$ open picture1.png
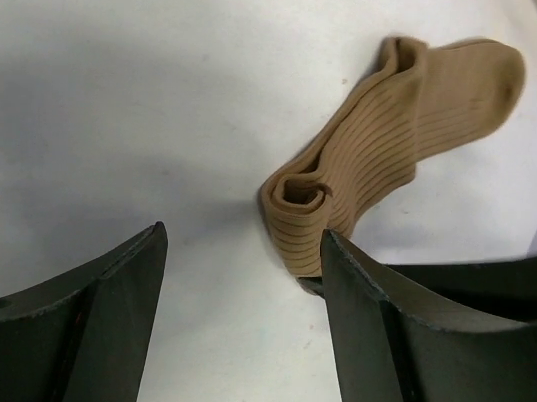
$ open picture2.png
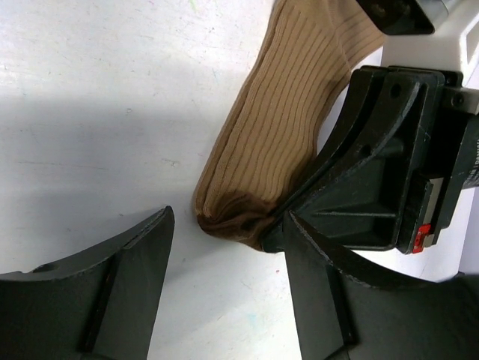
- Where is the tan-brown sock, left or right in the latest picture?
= right
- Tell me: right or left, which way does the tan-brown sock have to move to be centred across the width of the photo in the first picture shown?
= left
